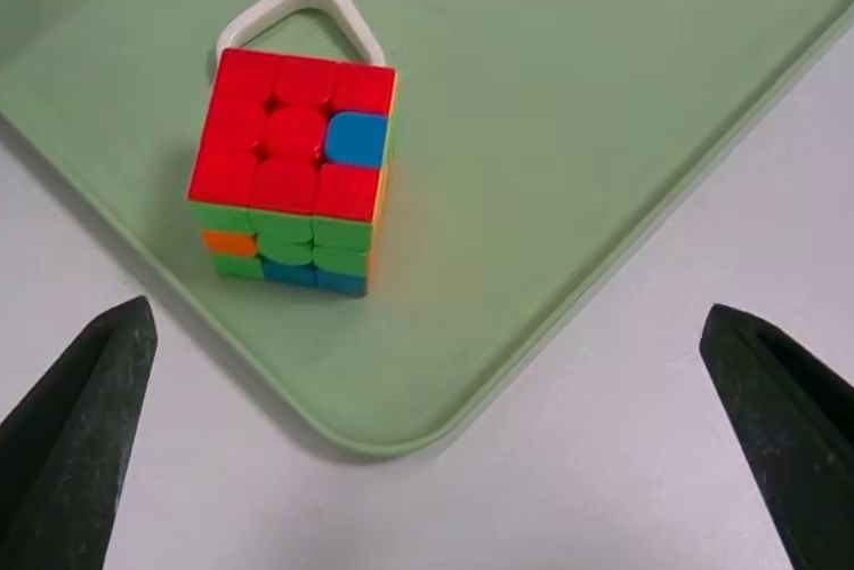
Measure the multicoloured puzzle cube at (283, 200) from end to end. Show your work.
Actual size ≈ 7.3 cm
Edge pixels: (271, 280), (307, 57)
Size in pixels = √((307 − 271)² + (280 − 57)²) = 226 px
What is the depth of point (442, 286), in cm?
26.6
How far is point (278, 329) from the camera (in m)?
0.261
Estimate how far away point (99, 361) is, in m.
0.102
